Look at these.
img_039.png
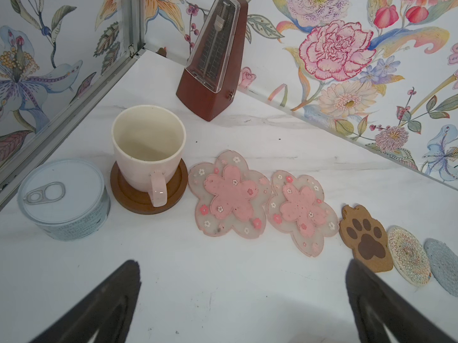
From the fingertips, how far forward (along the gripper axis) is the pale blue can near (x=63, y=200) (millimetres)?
124
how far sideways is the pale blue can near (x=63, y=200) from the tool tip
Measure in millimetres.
191 to the left
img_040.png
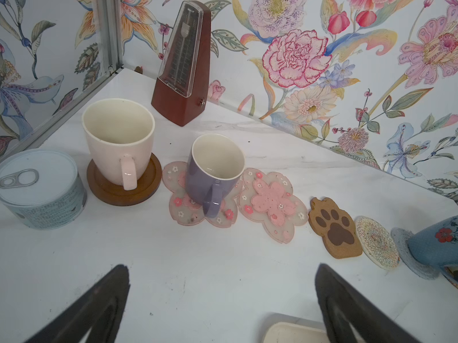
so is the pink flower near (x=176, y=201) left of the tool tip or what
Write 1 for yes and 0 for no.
1
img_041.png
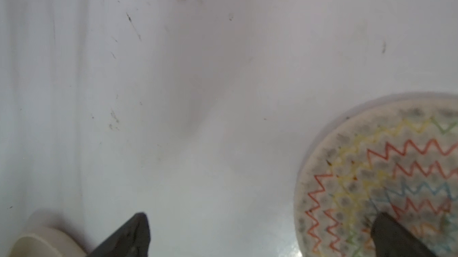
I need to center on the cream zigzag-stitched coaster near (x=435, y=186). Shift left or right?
right
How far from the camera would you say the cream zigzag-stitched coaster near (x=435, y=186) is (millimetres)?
93
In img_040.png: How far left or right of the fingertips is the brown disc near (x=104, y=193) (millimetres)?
169 to the left
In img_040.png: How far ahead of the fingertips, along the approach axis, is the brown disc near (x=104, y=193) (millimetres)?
177
